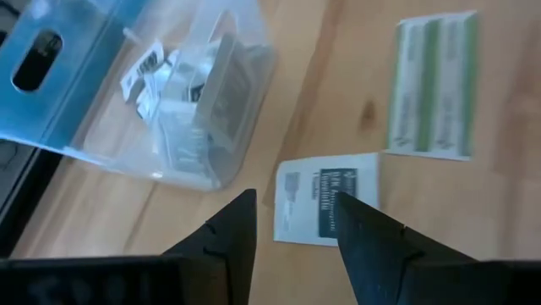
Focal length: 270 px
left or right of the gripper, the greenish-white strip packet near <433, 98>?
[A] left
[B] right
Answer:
B
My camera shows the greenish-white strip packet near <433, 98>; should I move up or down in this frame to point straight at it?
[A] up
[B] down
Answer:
A
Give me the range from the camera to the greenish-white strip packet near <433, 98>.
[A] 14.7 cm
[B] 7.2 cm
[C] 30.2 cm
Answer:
A
